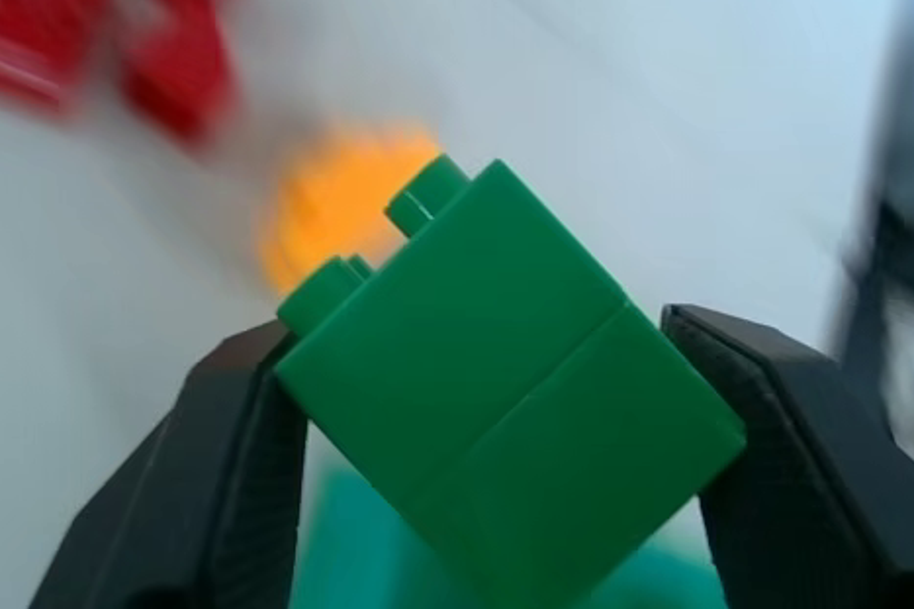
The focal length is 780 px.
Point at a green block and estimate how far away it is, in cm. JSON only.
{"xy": [486, 374], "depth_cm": 8.0}
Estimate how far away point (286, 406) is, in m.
0.088
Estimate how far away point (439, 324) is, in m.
0.081
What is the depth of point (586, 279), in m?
0.080
